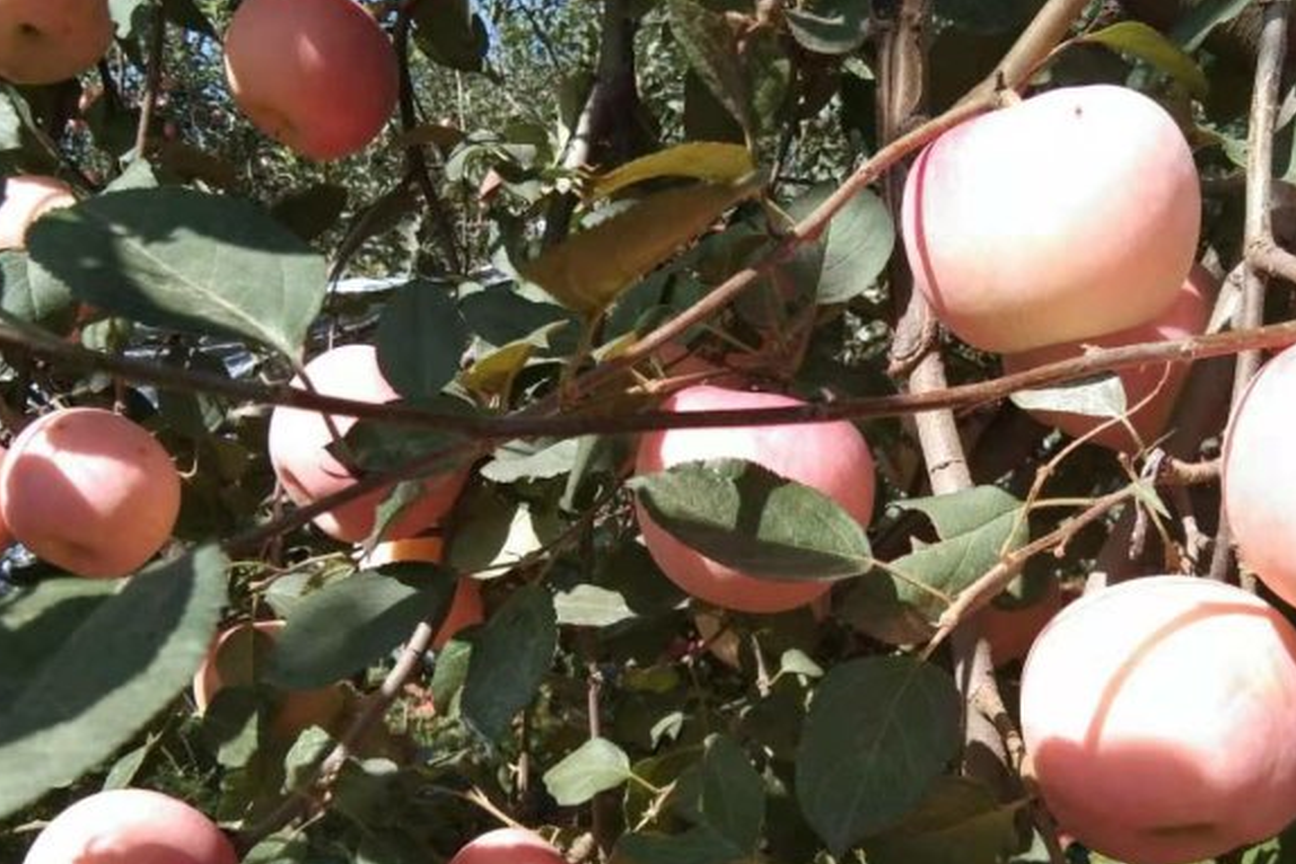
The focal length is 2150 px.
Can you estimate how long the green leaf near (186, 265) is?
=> 7.5 centimetres
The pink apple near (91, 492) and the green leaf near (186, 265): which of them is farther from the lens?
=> The pink apple
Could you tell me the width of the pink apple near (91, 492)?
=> 7.6 centimetres
